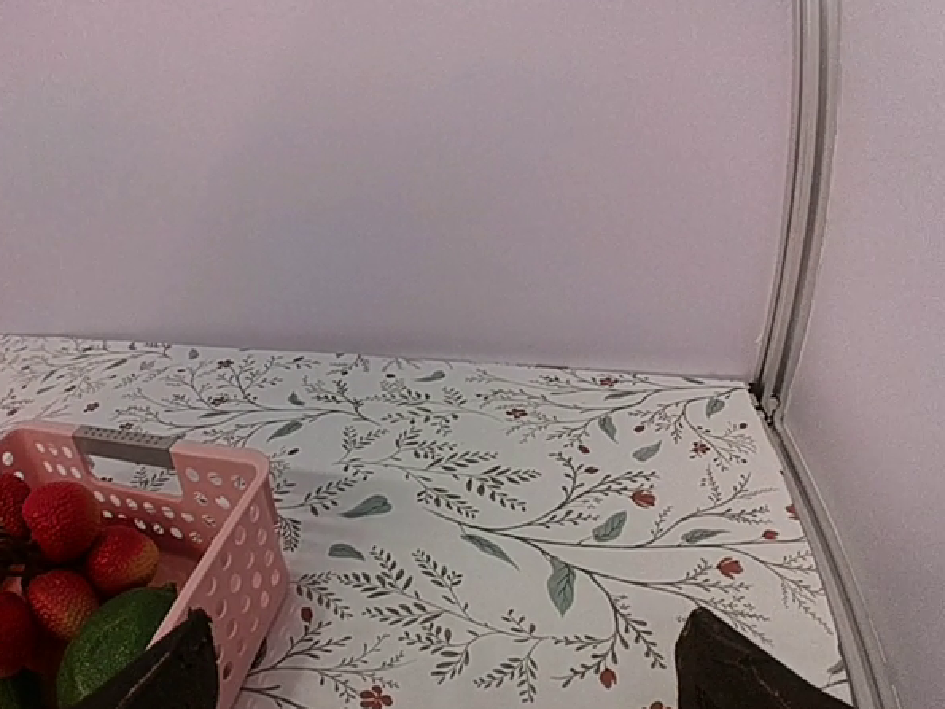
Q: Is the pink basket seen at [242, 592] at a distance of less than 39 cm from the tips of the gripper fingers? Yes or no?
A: Yes.
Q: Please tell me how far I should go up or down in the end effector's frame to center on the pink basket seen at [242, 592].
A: 9.2 cm down.
